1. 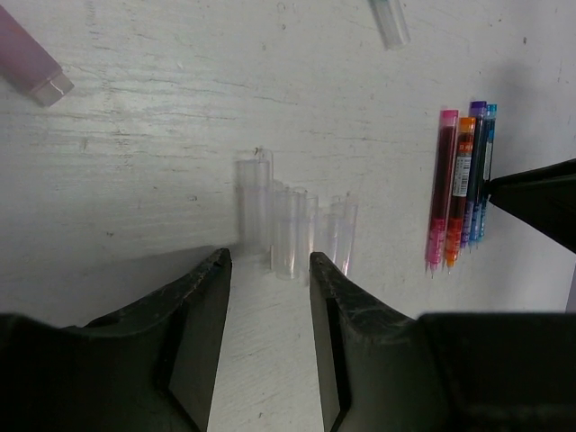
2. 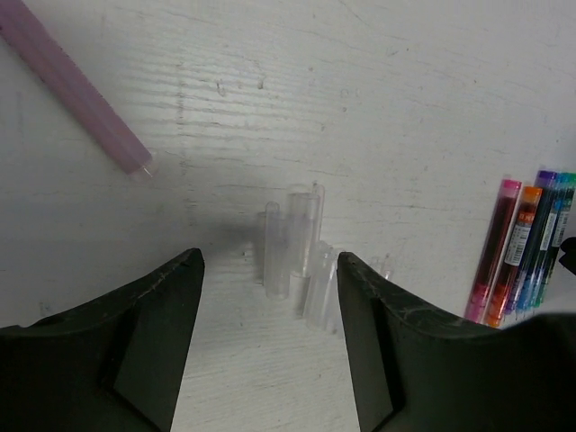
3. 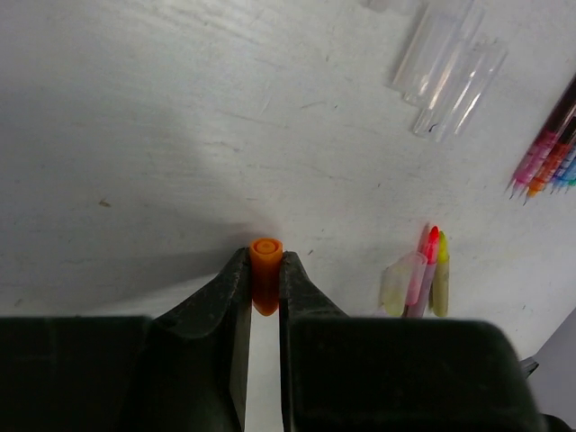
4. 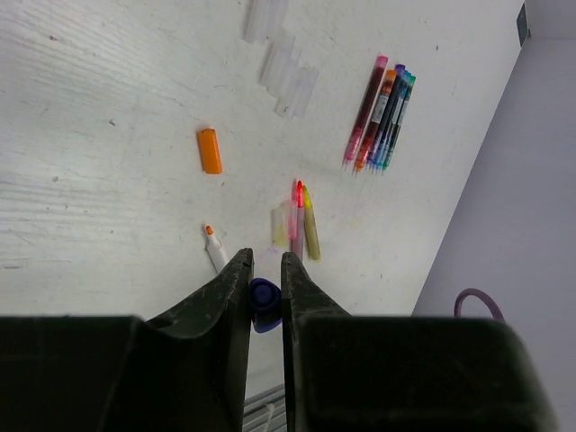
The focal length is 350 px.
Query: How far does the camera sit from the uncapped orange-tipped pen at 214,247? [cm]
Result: 28.7 cm
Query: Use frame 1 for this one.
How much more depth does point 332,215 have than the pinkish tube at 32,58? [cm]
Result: 9.7 cm
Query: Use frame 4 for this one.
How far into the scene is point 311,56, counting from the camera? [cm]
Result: 29.3 cm
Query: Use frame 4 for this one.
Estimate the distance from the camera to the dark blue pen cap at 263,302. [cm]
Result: 12.9 cm
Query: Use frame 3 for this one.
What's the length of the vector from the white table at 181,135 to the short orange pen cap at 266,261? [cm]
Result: 5.4 cm
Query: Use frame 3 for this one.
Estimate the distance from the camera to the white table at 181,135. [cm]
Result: 11.0 cm
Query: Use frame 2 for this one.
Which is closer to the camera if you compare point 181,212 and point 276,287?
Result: point 181,212
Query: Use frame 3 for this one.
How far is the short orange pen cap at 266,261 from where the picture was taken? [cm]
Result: 13.3 cm
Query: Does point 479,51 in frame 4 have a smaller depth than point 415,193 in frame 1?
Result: no
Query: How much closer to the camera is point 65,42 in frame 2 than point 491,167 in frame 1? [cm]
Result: 17.9 cm
